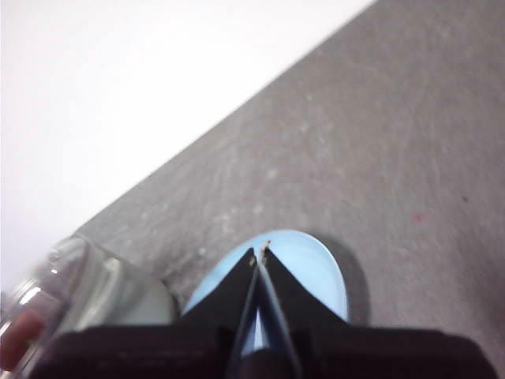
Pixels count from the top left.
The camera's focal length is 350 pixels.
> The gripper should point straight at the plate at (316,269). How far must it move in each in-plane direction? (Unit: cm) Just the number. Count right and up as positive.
(+5.3, -11.4)
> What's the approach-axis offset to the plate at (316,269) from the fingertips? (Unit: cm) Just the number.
16.0
